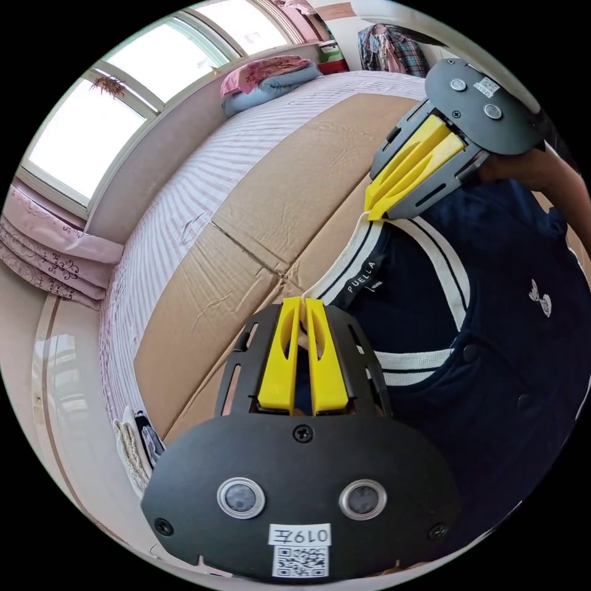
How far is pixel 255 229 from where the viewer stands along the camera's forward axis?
1.176ft

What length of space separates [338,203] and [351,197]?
2.8cm

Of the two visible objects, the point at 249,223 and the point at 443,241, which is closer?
the point at 443,241

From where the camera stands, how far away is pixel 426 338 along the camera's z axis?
17.7cm

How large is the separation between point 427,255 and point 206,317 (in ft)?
1.400

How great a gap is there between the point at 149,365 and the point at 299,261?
58.1 centimetres

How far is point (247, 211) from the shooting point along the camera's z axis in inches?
15.25

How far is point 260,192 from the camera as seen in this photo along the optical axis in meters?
0.388

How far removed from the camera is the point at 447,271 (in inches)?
7.11

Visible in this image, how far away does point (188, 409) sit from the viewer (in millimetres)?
316

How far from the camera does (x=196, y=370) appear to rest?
0.330 metres

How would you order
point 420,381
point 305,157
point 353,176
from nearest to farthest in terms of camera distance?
point 420,381 < point 353,176 < point 305,157

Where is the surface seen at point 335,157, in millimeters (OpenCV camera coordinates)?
(88, -340, 326)

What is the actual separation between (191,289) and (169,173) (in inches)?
71.19

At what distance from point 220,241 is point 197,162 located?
1074 mm

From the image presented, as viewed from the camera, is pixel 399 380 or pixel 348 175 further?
pixel 348 175

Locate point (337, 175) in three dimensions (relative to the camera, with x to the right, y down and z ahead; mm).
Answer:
(84, -269, 311)

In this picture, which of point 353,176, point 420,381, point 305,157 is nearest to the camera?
point 420,381

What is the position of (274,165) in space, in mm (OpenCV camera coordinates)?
(-66, -377, 399)

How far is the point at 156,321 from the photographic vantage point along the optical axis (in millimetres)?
448

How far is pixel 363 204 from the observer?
0.897 feet

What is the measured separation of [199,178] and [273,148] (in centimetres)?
54.3

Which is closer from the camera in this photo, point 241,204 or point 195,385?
point 195,385
